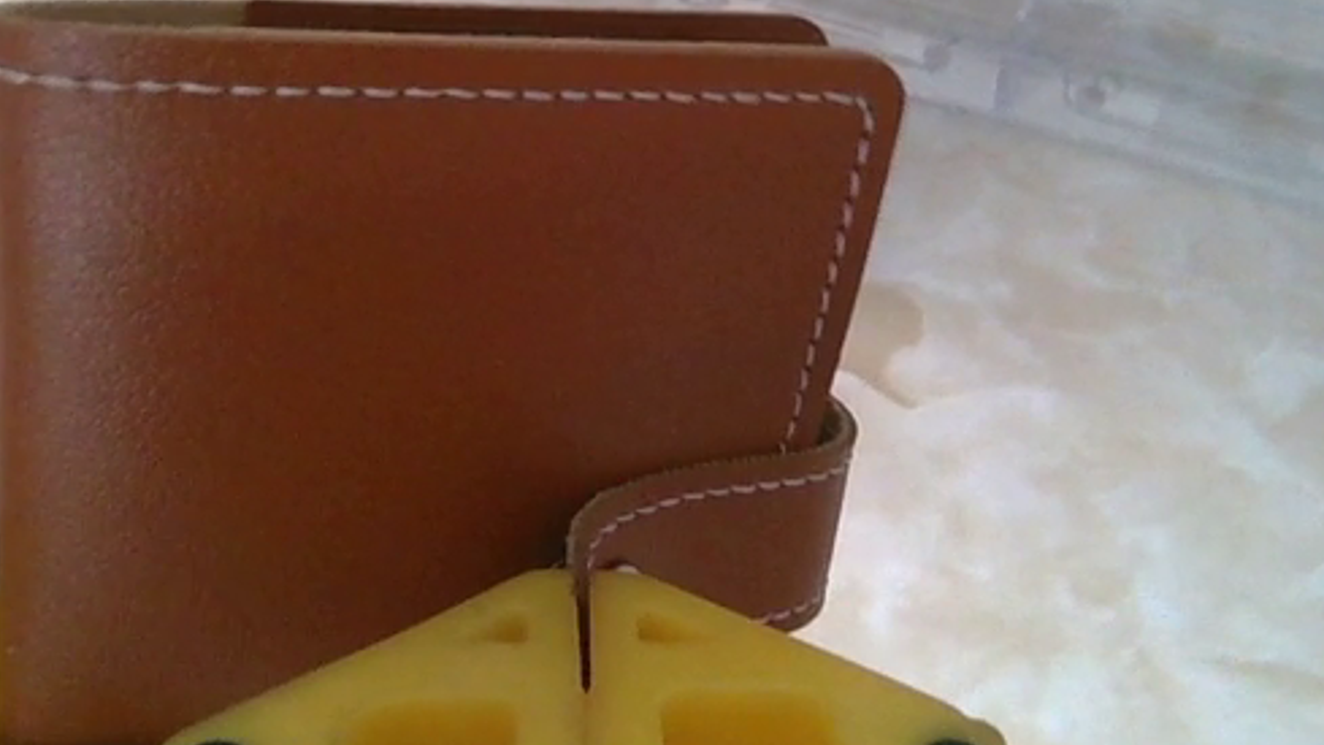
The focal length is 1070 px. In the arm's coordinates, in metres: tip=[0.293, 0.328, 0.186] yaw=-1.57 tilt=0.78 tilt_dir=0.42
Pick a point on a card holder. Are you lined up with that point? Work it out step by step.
Card holder: at (412, 353)
Going straight down, the gripper lands at: (858, 546)
Offset right in the picture ~ -0.007 m
Offset up in the picture ~ 0.022 m
Picture right, in the arm's axes = (cos(yaw), sin(yaw)) = (cos(-1.57), sin(-1.57)) = (0.001, -1.000)
Picture up, in the arm's axes = (-sin(yaw), cos(yaw)) = (1.000, 0.001)
Move = offset right * picture right + offset up * picture up = -0.007 * (0.001, -1.000) + 0.022 * (1.000, 0.001) = (0.022, 0.007) m
New position = tip + move = (0.293, 0.328) + (0.022, 0.007) = (0.315, 0.335) m
Distance to move = sqrt(0.022**2 + 0.007**2) = 0.023 m
Lined up (within 0.02 m)? 0.023 >= 0.02, so no
